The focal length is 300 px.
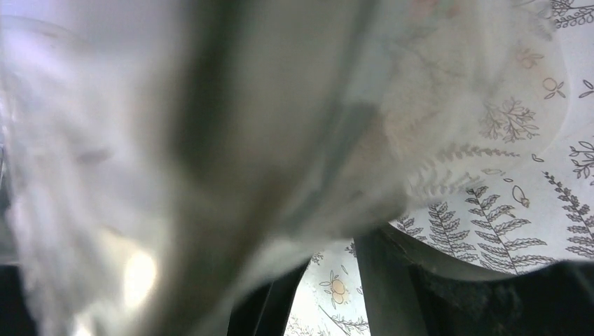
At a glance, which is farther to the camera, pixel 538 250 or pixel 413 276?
pixel 538 250

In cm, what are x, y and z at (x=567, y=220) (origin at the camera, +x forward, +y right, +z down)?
(11.8, 10.5, 1.9)

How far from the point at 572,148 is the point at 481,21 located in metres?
0.064

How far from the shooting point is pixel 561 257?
0.394 ft

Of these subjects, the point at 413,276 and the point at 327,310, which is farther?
the point at 327,310

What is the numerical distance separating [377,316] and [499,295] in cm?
6.8

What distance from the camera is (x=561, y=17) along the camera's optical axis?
11.5 cm

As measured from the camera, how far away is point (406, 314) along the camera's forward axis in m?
0.075

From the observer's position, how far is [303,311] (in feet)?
0.733

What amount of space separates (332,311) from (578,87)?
0.578 ft

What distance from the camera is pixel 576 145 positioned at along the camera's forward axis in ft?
0.375

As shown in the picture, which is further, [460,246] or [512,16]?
[460,246]

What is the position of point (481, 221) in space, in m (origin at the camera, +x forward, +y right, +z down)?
(0.139, 0.084, 0.023)

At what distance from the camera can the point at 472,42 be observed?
0.133 meters

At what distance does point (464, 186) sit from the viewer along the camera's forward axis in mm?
142

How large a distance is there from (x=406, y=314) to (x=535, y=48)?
0.391ft

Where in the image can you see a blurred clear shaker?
[232,140]

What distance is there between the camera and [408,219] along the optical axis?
16.3 centimetres
